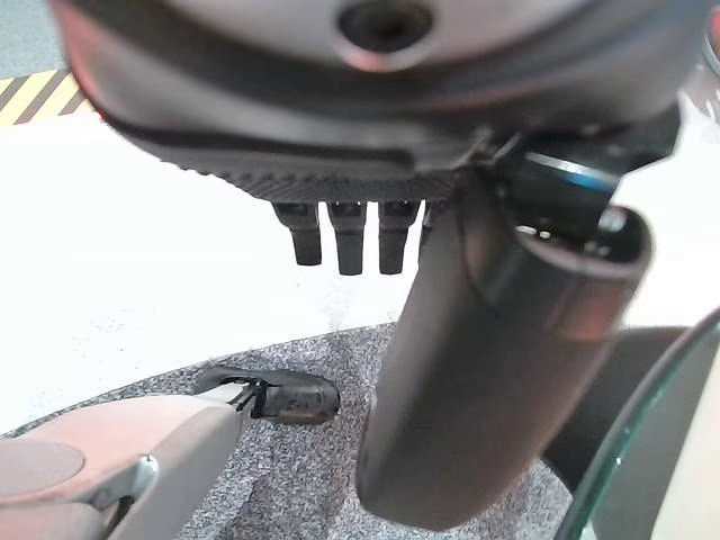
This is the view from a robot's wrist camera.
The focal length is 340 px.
1. So how far away from us is the spot at (578, 99) in this picture?
4.7cm or so.
2. Which of these is closer to the viewer: the spot at (109, 320) or the spot at (591, 165)?
Pretty sure it's the spot at (591, 165).
3. Is the spot at (212, 294) or is the spot at (496, 425) the farther one from the camera?
The spot at (212, 294) sits farther back.
4. What's the camera depth reading for the spot at (252, 450)?
Depth: 47.4cm.
